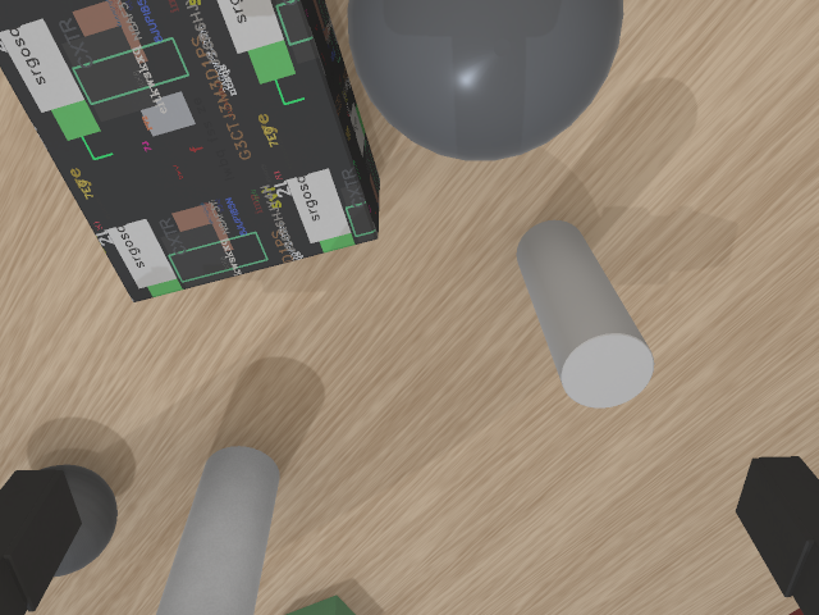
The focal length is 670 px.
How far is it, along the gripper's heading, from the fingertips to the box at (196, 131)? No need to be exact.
Approx. 9 cm.
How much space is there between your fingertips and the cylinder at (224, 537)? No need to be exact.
Approx. 16 cm.
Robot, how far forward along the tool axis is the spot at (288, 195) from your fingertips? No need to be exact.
Approx. 9 cm.
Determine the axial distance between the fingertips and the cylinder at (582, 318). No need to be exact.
Approx. 8 cm.
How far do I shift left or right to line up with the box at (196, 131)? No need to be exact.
Left by 5 cm.
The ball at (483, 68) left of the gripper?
No.
